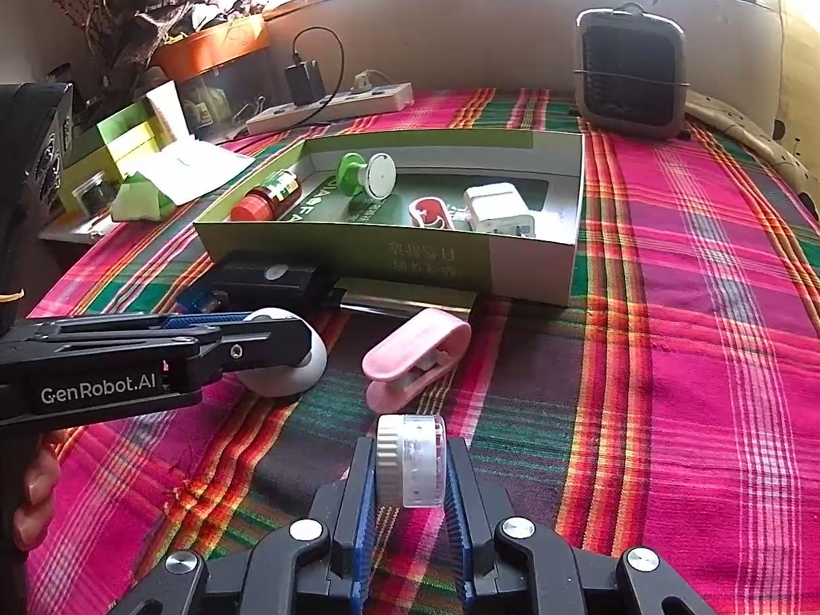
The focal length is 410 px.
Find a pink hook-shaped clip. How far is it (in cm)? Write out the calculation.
Pixel: (421, 352)
Endpoints: (366, 394), (462, 320)
Span in the image = √((462 - 366)² + (394 - 320)²) = 121 px
Real span ≈ 4.8 cm
Distance = focal length · real span / span in the image = 410 · 4.8 / 121 = 16.3 cm
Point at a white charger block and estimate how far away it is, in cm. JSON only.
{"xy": [499, 210], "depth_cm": 21.1}
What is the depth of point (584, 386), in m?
0.152
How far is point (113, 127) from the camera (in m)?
0.505
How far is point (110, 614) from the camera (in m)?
0.048
